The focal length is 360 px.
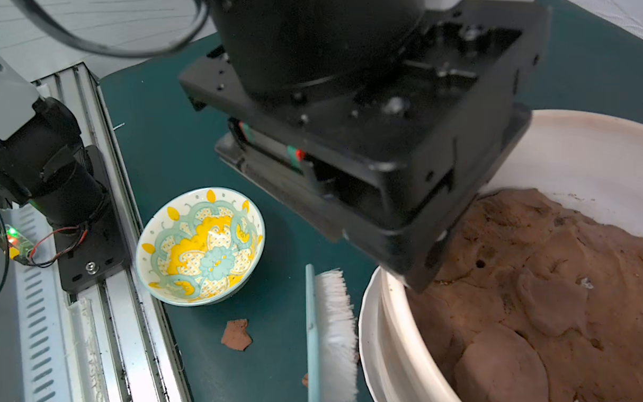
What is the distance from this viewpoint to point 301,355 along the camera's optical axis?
325 millimetres

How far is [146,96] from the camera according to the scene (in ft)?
1.880

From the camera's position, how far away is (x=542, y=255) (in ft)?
0.790

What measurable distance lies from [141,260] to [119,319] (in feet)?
0.242

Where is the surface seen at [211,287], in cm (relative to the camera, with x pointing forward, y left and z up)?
(36.1, 11.5, -8.4)

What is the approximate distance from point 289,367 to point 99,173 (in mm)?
355

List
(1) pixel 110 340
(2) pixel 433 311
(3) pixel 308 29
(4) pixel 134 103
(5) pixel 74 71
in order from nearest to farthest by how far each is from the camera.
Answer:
(3) pixel 308 29 → (2) pixel 433 311 → (1) pixel 110 340 → (4) pixel 134 103 → (5) pixel 74 71

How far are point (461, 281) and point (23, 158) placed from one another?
378 mm

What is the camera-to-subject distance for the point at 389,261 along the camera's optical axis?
0.104 m

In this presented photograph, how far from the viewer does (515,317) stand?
22.0cm

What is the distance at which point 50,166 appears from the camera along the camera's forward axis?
335mm

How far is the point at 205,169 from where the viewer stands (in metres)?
0.472

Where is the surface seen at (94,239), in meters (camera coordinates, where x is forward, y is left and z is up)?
(0.403, 0.267, -0.042)

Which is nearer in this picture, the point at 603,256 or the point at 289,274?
the point at 603,256

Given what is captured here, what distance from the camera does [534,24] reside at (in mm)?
100

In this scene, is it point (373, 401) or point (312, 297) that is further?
point (373, 401)

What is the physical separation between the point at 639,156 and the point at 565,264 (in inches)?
3.21

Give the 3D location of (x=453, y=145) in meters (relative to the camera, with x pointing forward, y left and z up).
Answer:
(0.093, -0.033, 0.013)

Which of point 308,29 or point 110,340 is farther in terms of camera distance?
point 110,340

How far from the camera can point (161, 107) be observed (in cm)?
55.4

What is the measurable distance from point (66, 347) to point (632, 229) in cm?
49.3

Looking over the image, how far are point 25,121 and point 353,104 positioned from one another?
1.103 ft

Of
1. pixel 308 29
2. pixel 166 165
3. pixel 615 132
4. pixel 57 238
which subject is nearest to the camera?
pixel 308 29
